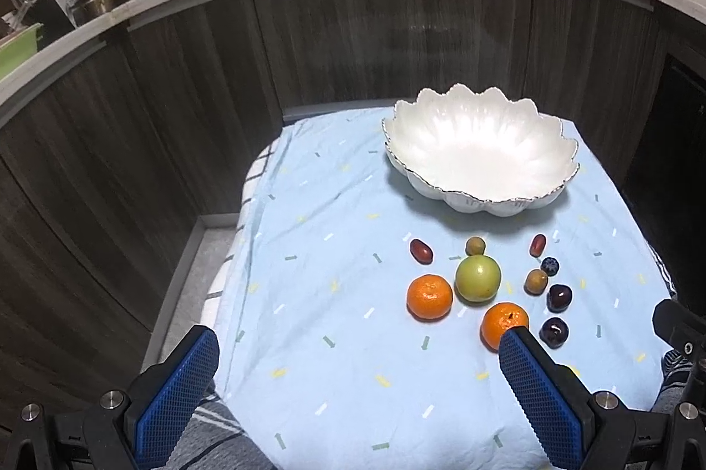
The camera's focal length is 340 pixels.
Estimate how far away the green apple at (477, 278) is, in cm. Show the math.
Actual size ≈ 5.1 cm
Endpoints: (469, 303), (485, 255)
Apparent size = sqrt((485 - 469)^2 + (303 - 255)^2) = 51 px
Distance = focal length * actual size / apparent size = 340 * 5.1 / 51 = 34.0 cm
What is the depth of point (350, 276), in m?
0.38
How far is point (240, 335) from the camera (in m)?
0.34
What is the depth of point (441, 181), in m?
0.47
